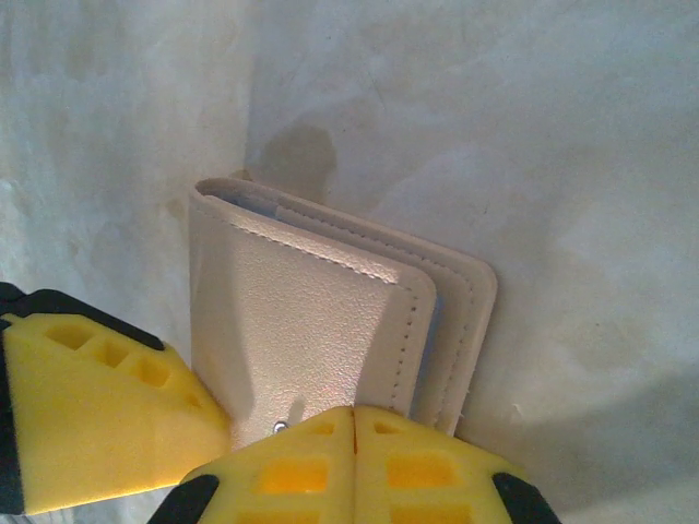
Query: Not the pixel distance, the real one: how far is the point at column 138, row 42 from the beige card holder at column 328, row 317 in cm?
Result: about 11.4 cm
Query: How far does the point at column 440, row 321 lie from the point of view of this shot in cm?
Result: about 8.5 cm
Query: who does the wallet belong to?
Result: can't tell from the photo
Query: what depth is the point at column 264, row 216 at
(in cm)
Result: about 9.8 cm
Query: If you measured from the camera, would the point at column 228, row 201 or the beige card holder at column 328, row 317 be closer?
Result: the beige card holder at column 328, row 317
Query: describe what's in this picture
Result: yellow and black gripper fingers are reaching toward a shiny beige folded wallet or card holder lying on a pale, blotchy surface.
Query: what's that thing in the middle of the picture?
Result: it's a beige folding wallet or card holder with stitched edges.
